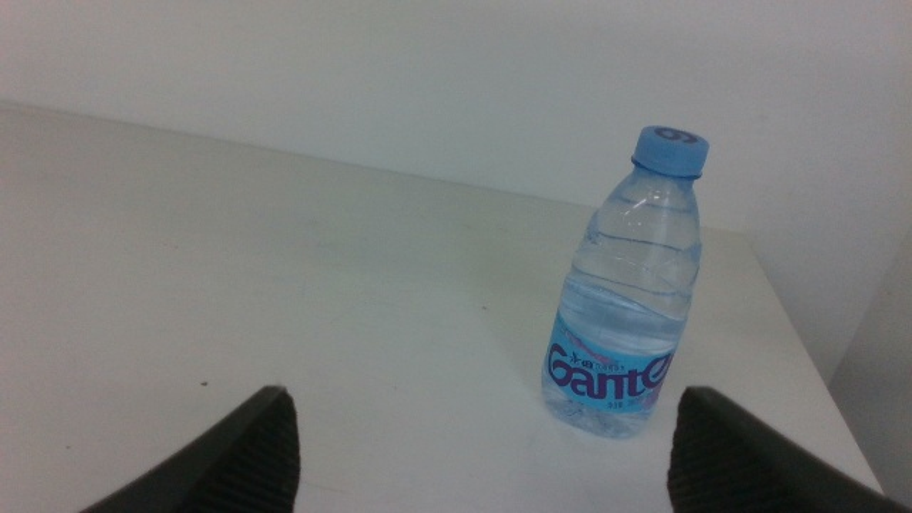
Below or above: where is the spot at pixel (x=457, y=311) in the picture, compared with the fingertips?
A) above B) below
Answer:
A
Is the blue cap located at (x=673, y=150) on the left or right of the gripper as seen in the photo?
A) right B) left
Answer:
A
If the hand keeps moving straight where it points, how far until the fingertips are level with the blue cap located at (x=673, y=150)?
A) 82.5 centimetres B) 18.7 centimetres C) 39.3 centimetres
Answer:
B
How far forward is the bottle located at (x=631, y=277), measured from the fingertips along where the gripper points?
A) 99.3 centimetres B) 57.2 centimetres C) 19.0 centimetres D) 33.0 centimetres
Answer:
C
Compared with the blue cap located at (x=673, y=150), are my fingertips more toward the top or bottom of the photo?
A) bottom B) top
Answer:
A
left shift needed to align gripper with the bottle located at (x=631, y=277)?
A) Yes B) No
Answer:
B
